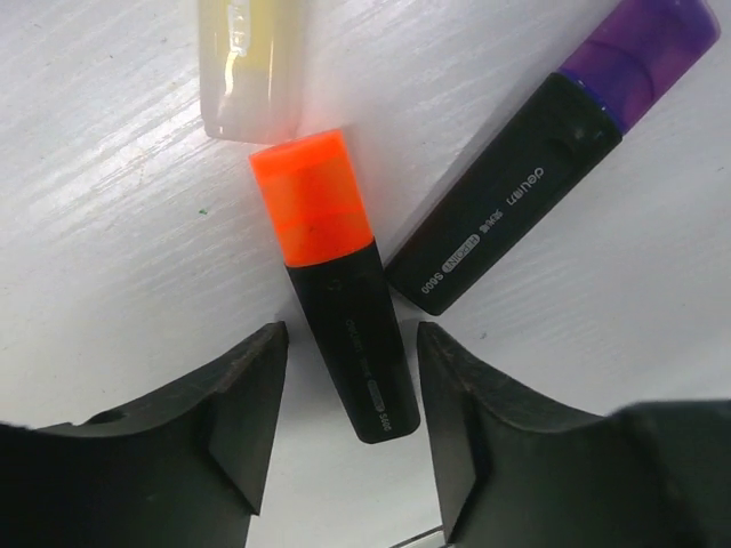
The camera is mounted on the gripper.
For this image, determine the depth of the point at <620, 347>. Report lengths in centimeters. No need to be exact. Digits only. 16
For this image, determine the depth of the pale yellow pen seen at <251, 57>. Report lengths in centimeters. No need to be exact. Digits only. 11
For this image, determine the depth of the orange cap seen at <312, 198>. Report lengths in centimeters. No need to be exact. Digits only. 12
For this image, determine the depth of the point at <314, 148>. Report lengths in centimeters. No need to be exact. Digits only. 12
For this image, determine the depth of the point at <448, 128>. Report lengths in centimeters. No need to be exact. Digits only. 13
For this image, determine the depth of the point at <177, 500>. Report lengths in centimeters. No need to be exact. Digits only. 7
